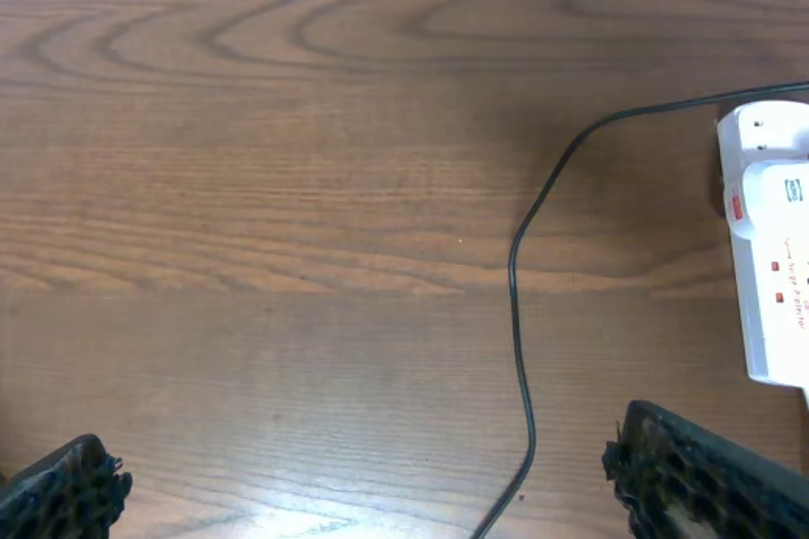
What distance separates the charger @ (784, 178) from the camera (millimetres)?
326 mm
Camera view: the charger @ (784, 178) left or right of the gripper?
right
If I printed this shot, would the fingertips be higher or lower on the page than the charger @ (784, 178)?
lower
